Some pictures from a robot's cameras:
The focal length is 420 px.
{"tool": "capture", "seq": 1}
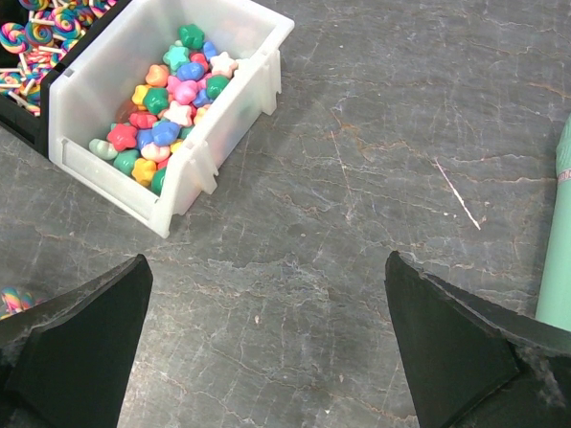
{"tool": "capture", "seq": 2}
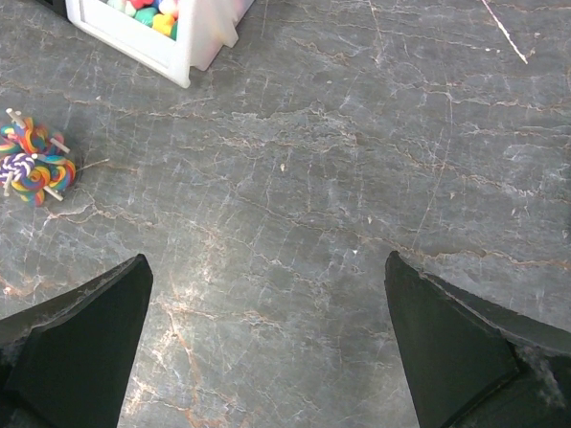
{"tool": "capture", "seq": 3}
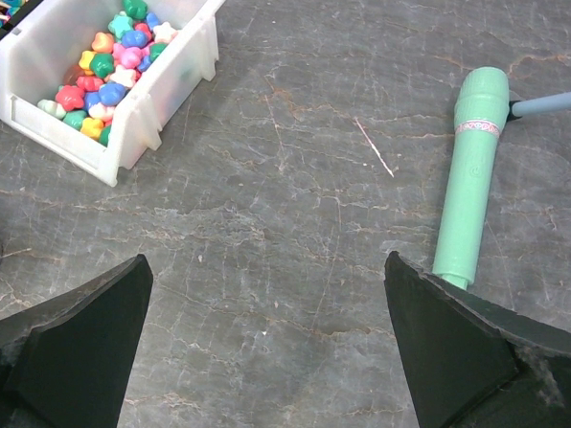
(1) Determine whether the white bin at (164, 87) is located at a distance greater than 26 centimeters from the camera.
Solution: yes
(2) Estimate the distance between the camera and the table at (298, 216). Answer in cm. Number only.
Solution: 36.0
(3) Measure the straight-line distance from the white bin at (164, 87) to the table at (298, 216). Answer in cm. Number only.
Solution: 15.4
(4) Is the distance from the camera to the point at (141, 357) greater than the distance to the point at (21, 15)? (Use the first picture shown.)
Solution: no
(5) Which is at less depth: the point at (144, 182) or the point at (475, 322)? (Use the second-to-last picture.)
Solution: point at (475, 322)
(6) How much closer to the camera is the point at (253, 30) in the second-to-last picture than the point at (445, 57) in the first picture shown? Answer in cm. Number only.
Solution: 5.4
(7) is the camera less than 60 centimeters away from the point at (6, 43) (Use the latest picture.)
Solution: yes
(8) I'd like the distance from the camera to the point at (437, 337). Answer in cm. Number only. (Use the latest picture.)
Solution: 10.4
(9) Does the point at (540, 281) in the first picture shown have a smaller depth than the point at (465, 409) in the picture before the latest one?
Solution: no
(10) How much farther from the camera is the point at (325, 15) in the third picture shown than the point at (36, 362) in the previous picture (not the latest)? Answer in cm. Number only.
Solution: 36.8
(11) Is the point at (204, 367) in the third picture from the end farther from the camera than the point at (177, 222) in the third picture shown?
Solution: no
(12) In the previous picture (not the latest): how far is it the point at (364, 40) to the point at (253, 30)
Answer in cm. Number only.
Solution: 8.8
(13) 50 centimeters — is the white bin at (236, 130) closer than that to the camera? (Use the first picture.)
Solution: yes
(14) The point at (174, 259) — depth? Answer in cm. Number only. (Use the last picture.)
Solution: 33.9
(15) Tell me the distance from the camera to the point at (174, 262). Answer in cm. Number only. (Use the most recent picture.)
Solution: 33.8
